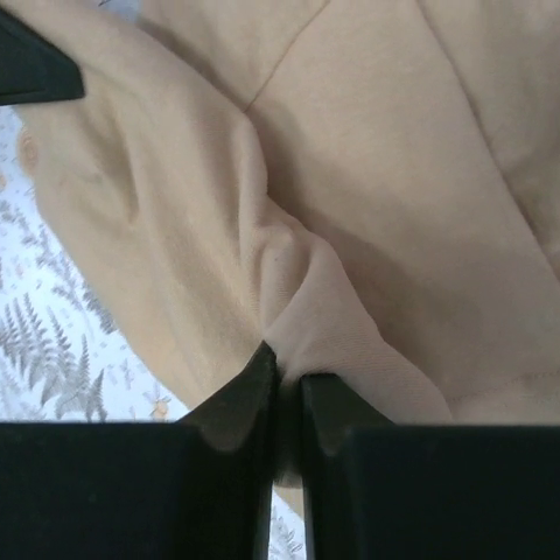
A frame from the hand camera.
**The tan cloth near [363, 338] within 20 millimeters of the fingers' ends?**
No

